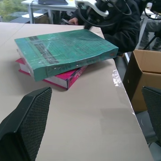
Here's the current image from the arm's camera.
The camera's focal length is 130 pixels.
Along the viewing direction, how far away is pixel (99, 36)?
41.3 cm
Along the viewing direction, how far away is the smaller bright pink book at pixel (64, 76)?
28.4 cm
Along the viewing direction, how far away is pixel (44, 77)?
27.5 cm
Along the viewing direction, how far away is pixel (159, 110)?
7.7 cm
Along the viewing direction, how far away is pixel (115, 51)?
36.6 cm
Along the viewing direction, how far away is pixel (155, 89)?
8.5 cm
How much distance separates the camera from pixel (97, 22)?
42.7 cm
